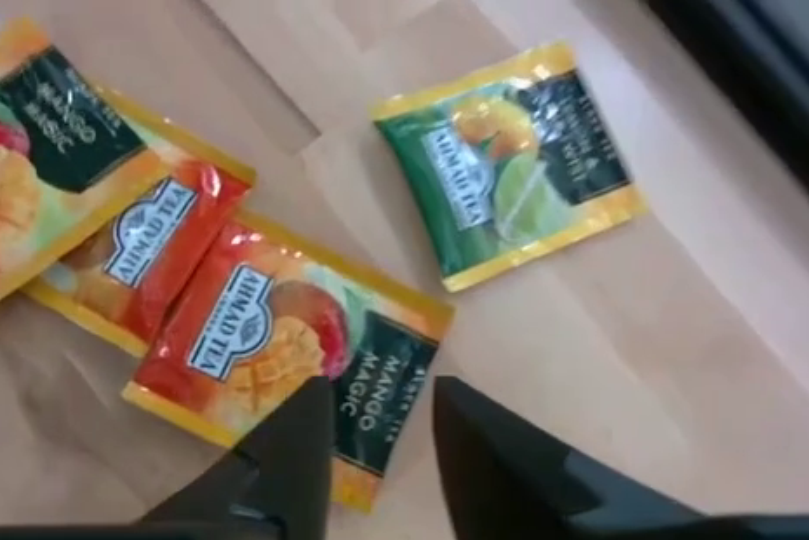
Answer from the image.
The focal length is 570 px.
What's the forward offset of the mango sachet @ (286, 316) from the fingertips along the tool axis?
1. 3.0cm 2. 5.9cm
2

Which side would I find the mango sachet @ (286, 316) on relative to my fingers, left or right?
1. left 2. right
1

